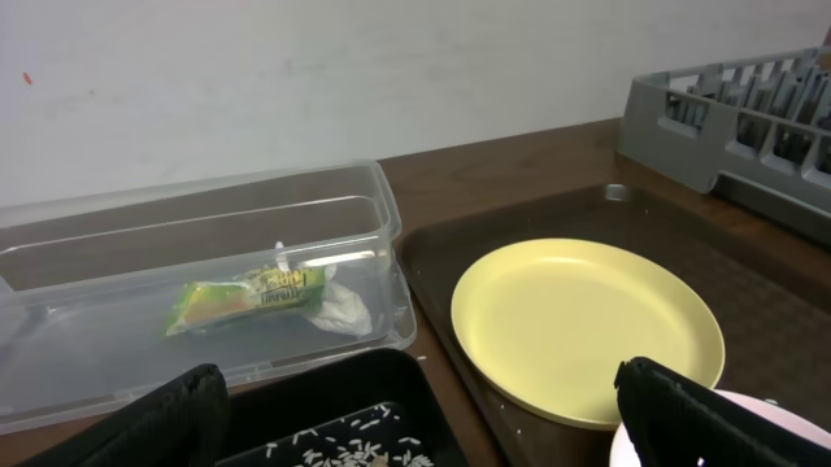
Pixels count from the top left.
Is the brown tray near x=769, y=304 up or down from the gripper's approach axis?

To aim directly at the brown tray near x=769, y=304, the end effector must shift, in its own frame, down.

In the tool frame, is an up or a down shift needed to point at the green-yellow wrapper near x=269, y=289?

Move down.

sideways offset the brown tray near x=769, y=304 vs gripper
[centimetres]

27.6 cm right or so.

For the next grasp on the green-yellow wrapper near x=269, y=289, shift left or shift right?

Should be left.

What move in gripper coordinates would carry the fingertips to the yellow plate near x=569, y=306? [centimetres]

You'd move 12.1 cm right, 12.8 cm down and 20.7 cm forward.

